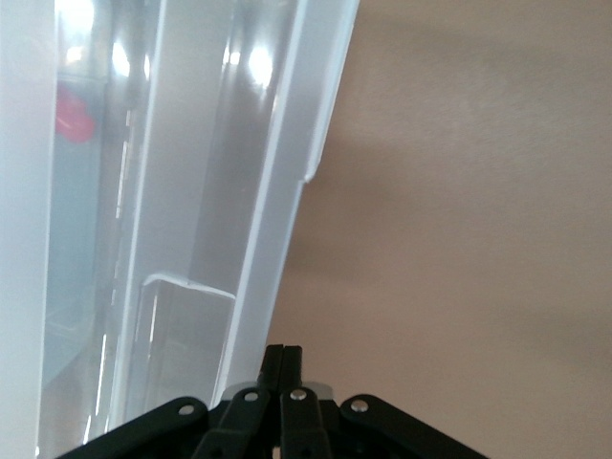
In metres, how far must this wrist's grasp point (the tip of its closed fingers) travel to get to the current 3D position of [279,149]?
0.106

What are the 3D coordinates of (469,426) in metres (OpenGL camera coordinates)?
(0.141, -0.170, -0.320)

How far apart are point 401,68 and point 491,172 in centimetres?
10.1

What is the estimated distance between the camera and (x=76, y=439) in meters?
0.358

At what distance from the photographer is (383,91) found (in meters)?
0.271

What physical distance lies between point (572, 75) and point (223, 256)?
28.2 centimetres

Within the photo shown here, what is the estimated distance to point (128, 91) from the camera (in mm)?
293

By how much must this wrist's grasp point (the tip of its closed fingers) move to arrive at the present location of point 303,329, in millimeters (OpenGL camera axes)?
(7, -27, -164)

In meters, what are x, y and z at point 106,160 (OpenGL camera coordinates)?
(-0.168, 0.059, -0.305)

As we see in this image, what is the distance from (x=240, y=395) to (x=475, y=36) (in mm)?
267

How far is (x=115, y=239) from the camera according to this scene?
31.7 centimetres

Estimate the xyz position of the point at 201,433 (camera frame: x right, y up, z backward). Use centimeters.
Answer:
(-3.1, -5.9, -10.6)

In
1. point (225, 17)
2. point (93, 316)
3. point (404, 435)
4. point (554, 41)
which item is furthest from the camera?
point (93, 316)

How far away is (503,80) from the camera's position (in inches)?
10.04

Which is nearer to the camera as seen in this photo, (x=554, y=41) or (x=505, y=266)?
(x=554, y=41)

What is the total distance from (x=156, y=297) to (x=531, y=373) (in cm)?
31.3

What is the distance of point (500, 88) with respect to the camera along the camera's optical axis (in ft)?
0.841

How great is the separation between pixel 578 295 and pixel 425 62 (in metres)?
0.209

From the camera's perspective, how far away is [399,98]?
270 millimetres

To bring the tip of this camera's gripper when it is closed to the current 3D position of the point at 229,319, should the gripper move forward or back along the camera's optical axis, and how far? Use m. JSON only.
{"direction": "forward", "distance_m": 0.142}

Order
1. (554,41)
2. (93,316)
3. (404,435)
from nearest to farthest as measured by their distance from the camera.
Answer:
(404,435) → (554,41) → (93,316)

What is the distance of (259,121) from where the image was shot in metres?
0.286

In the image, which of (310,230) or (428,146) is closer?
(428,146)

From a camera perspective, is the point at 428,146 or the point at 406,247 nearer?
the point at 428,146

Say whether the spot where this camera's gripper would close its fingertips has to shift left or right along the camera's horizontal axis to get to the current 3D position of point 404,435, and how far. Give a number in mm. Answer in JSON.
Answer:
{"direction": "right", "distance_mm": 36}

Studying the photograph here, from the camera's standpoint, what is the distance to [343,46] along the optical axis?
0.181 meters

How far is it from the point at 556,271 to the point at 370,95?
193 mm
